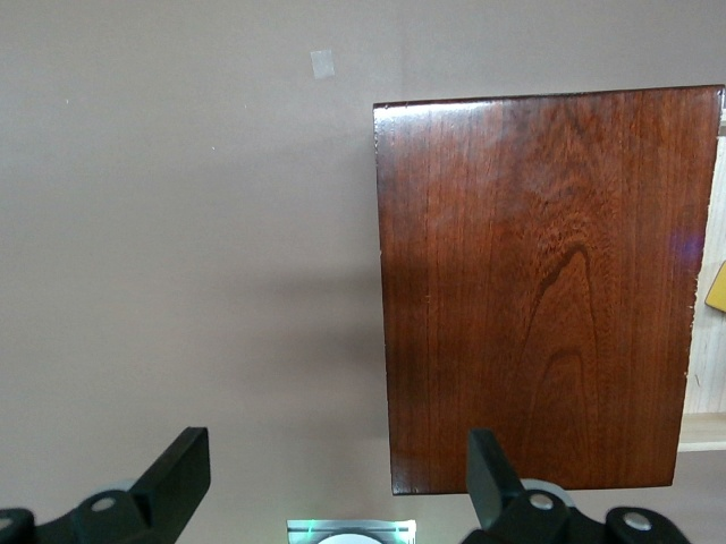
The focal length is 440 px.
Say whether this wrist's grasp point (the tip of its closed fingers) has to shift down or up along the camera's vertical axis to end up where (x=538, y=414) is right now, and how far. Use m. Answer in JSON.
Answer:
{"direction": "down", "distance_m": 0.058}

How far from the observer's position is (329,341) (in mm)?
591

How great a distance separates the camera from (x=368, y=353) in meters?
0.593

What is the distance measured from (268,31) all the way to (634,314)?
0.482m

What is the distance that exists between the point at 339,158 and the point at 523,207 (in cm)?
26.6

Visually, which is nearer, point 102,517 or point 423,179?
point 102,517

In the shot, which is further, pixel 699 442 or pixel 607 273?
pixel 699 442

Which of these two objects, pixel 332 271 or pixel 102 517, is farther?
pixel 332 271

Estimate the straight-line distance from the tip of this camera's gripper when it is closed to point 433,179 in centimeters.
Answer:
22.8

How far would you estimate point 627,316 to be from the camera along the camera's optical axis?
35.9cm

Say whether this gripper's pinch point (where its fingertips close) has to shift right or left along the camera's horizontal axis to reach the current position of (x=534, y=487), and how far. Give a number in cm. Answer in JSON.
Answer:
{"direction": "right", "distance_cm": 5.9}

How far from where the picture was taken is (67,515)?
10.8cm

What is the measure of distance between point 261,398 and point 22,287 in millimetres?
353

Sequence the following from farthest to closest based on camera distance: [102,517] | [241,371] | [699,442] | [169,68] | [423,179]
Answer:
1. [241,371]
2. [169,68]
3. [699,442]
4. [423,179]
5. [102,517]

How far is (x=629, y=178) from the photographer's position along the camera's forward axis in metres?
0.333

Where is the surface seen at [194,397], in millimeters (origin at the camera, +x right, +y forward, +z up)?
(-242, 615, -169)

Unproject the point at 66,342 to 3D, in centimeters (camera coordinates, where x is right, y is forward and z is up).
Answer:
(-41.5, 60.2, -9.1)

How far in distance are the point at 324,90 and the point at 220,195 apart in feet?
0.597

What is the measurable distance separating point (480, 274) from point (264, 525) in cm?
54.9

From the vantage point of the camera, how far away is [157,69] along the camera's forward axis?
1.698 feet

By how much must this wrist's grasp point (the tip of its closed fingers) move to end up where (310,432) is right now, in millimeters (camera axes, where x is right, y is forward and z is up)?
(-70, 459, -159)

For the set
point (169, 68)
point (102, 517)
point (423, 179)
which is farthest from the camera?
point (169, 68)

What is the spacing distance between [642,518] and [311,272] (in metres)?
0.497

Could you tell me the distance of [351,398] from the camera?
61.0 centimetres

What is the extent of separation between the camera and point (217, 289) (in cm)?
57.9

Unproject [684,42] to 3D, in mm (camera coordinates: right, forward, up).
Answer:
(362, 497, 267)

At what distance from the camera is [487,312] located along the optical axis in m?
0.360
